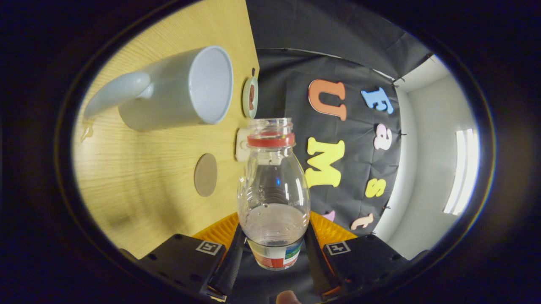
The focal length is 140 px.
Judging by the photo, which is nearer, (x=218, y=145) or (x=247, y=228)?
(x=247, y=228)

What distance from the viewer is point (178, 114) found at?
77 millimetres

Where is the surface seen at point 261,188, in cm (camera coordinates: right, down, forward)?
(-0.8, 2.4, 8.9)

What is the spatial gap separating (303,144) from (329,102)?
1.263ft

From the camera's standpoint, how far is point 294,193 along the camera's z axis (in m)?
0.091

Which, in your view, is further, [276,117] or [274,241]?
[276,117]

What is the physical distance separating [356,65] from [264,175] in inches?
55.80

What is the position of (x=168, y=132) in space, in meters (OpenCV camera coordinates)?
(-0.180, -0.049, 0.180)

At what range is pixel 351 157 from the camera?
898 mm

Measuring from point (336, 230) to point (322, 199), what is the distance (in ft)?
2.925

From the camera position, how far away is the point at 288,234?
0.295 feet

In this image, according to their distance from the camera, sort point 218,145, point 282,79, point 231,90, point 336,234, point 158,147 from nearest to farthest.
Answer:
point 336,234 → point 231,90 → point 158,147 → point 218,145 → point 282,79

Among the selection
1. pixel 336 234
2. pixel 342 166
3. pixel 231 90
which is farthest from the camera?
pixel 342 166

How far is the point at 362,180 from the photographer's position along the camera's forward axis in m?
0.943

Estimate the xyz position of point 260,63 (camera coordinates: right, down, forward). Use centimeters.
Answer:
(-9.8, -72.1, 72.6)

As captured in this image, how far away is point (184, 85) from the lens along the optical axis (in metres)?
0.059

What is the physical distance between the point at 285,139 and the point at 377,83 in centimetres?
151.8

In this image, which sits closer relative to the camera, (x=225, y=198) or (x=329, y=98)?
(x=225, y=198)

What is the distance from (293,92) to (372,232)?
5.944ft

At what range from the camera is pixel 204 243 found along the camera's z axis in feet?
0.214

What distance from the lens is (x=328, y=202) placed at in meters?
0.901

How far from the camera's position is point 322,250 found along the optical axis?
6.7cm

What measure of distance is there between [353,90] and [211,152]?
3.682ft
